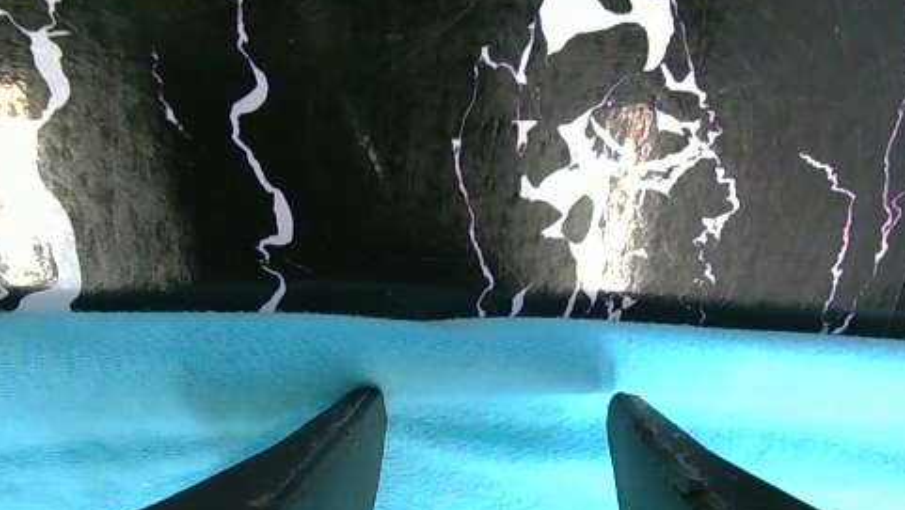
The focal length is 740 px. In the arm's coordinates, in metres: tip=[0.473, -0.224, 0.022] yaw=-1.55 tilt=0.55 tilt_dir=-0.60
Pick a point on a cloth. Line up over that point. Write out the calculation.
Cloth: pixel (42, 428)
Spot straight below the gripper: (480, 397)
Error right in the image: about -0.082 m
Error up in the image: about 0.005 m, ignoring height (the point only appears below the landing spot because of the viewpoint)
Image right, in the arm's axes = (cos(yaw), sin(yaw)) = (cos(-1.55), sin(-1.55)) = (0.021, -1.000)
Image up, in the arm's axes = (-sin(yaw), cos(yaw)) = (1.000, 0.021)
Move = error right * image right + error up * image up = -0.082 * (0.021, -1.000) + 0.005 * (1.000, 0.021) = (0.003, 0.082) m
Goal = tip + move = (0.473, -0.224) + (0.003, 0.082) = (0.476, -0.142) m
Length of the move = sqrt(0.003^2 + 0.082^2) = 0.082 m
Lined up before moving (within 0.02 m)? 0.082 >= 0.02, so no
